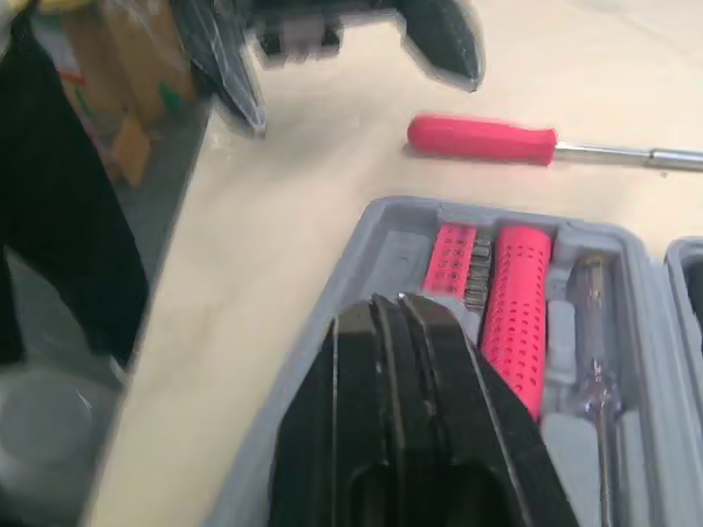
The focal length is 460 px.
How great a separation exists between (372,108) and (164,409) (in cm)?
26.6

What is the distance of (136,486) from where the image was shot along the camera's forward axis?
16.3cm

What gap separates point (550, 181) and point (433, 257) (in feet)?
0.371

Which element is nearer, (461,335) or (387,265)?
(461,335)

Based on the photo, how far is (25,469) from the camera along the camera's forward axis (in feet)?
0.947

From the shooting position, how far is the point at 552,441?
5.62 inches

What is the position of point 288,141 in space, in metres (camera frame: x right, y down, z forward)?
(-0.045, -0.088, 0.333)

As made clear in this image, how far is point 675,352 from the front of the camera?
150 mm

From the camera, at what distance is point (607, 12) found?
0.471 metres

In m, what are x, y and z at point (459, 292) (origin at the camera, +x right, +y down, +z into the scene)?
(0.044, 0.012, 0.186)

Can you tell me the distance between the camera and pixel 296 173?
0.301m

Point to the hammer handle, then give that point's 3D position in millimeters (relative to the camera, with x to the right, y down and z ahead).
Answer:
(514, 305), at (62, 16, 173)

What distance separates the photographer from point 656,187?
249mm

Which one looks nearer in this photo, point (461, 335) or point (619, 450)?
point (461, 335)

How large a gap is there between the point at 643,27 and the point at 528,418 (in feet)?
1.688

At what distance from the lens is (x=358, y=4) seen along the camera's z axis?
20.8 centimetres

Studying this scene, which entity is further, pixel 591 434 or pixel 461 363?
pixel 591 434
